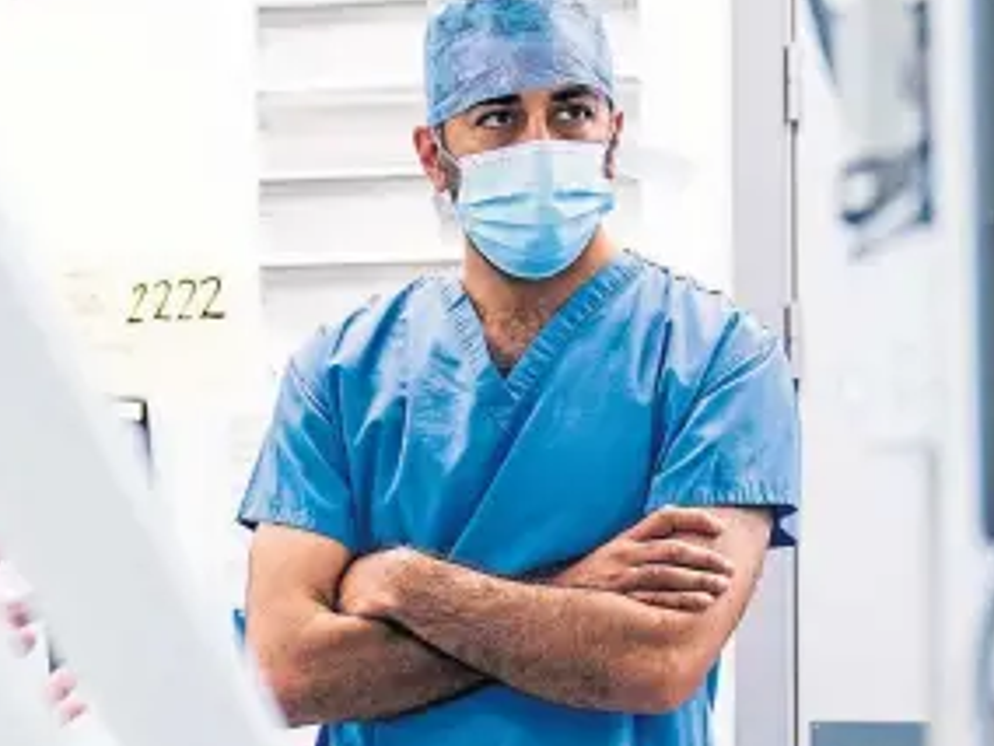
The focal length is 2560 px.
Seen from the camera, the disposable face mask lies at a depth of 2.29 m.
